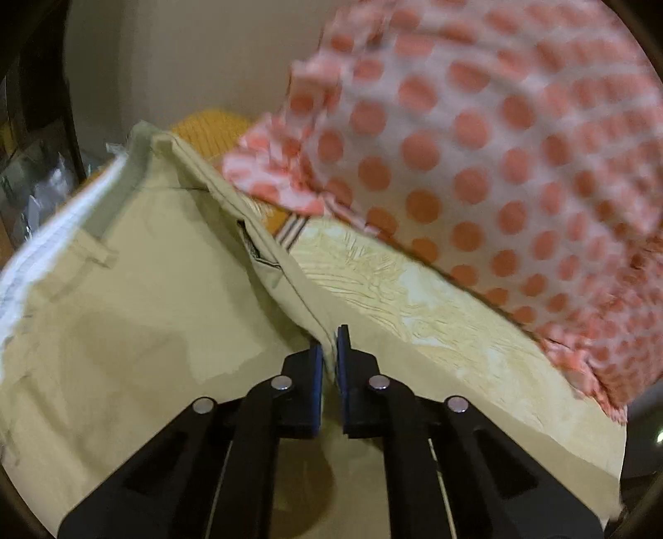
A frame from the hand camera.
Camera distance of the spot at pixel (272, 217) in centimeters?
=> The depth is 18.6 cm.
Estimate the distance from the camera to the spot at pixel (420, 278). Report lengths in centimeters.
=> About 19.7 cm from the camera.
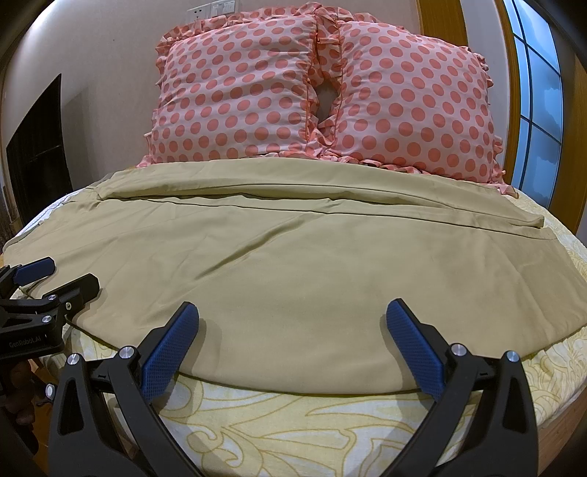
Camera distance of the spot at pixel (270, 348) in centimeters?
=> The depth is 9.6 cm.
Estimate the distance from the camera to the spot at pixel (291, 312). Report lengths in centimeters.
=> About 11.5 cm from the camera.
